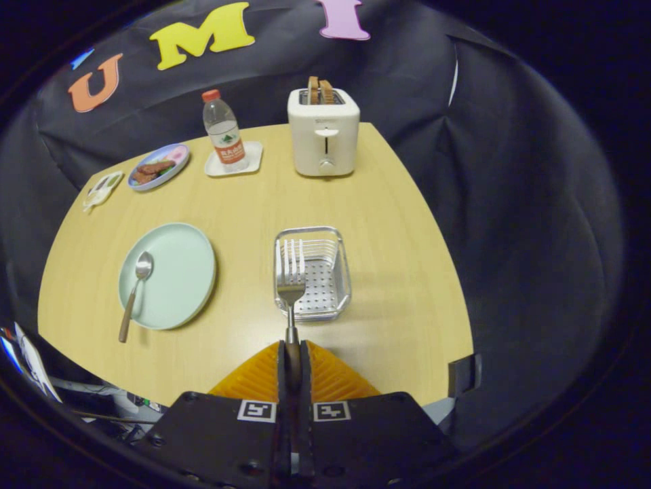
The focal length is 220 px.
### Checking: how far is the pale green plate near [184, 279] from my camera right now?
About 28.6 cm from the camera.

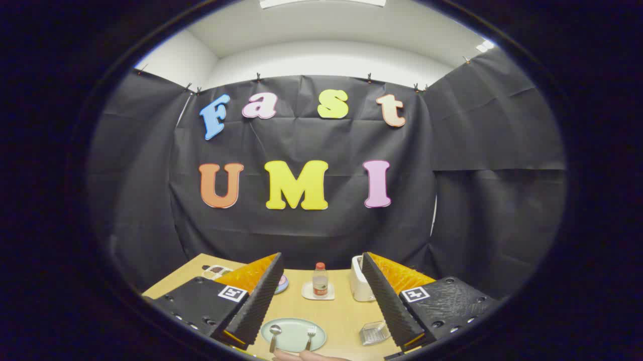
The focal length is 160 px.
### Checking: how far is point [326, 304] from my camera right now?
About 45.6 cm from the camera.

